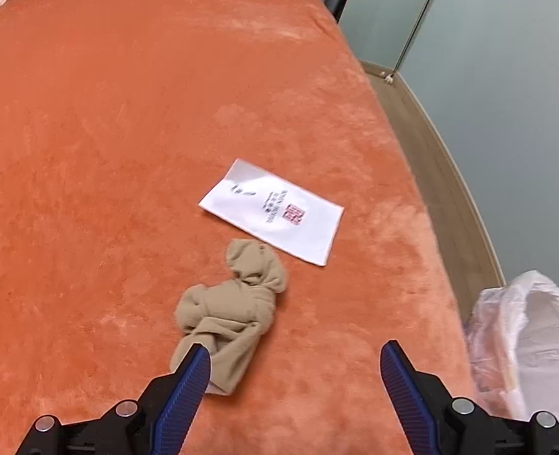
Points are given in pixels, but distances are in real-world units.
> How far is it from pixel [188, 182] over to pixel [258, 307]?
144 millimeters
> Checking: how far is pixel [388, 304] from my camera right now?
246 millimeters
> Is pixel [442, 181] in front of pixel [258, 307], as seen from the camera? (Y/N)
N
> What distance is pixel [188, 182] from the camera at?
270 millimeters
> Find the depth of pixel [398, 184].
350 millimeters
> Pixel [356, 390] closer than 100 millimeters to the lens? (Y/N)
N
